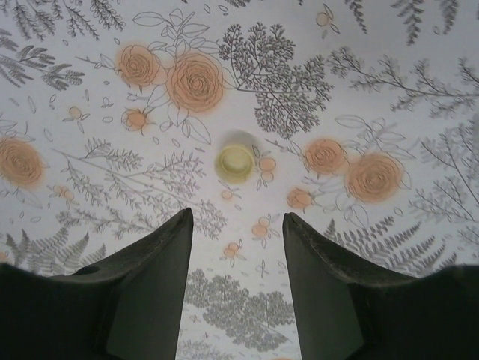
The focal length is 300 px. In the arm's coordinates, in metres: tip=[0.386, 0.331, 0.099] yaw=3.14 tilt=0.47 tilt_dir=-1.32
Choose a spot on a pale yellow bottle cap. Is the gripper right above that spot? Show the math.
Pale yellow bottle cap: pixel (237, 162)
Going straight down, the gripper lands at: (252, 162)
Error right in the picture ≈ -0.011 m
Error up in the picture ≈ -0.001 m
Picture right, in the arm's axes = (cos(yaw), sin(yaw)) = (cos(3.14), sin(3.14)) = (-1.000, 0.002)
Picture up, in the arm's axes = (-sin(yaw), cos(yaw)) = (-0.002, -1.000)
Move = error right × picture right + error up × picture up = -0.011 × (-1.000, 0.002) + (-0.001) × (-0.002, -1.000) = (0.011, 0.001) m
Target = tip + move = (0.386, 0.331) + (0.011, 0.001) = (0.397, 0.332) m
Distance to move = √(0.011² + 0.001²) = 0.011 m
Lined up (within 0.02 m)? 0.011 < 0.02, so yes
